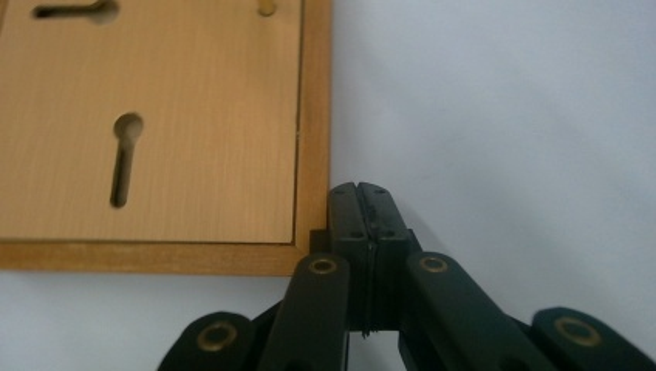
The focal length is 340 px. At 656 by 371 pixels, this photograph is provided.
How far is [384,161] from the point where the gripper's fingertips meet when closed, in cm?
3.5

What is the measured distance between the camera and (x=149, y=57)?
125mm

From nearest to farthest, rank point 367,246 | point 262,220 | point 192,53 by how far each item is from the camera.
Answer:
point 367,246 → point 262,220 → point 192,53

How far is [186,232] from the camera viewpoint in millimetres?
101

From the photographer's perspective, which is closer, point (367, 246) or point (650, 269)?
point (367, 246)

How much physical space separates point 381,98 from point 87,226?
118 millimetres

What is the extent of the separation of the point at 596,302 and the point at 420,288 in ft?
0.358

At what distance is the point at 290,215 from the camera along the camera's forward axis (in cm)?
10.0

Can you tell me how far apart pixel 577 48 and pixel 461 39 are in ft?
0.168

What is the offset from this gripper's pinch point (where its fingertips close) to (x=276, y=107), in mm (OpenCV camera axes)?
(-27, -33, 4)

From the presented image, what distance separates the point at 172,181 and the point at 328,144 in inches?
2.02

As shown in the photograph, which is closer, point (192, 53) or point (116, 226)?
point (116, 226)

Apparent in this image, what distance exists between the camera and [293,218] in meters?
0.102

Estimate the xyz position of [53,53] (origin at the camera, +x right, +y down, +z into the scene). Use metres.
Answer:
(-0.107, -0.052, 0.130)

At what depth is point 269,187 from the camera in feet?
0.341

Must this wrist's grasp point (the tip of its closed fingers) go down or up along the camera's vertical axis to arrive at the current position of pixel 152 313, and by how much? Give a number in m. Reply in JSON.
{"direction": "down", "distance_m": 0.043}

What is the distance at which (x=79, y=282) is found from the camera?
13.3 centimetres

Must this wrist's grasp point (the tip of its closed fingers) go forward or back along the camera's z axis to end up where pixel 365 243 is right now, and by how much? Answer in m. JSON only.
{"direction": "back", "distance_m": 0.038}

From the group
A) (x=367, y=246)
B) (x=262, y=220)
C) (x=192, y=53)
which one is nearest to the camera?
(x=367, y=246)

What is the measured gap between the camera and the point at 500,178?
13.7cm

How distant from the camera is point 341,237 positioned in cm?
7.5

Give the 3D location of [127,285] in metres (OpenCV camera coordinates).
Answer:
(-0.079, 0.040, 0.133)

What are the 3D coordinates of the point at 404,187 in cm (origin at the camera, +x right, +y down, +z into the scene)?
(3.2, 0.1, 13.8)

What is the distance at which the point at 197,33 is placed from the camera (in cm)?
12.9

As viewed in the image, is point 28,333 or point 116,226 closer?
point 116,226

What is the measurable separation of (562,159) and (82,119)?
18.5cm

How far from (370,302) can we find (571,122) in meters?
0.126
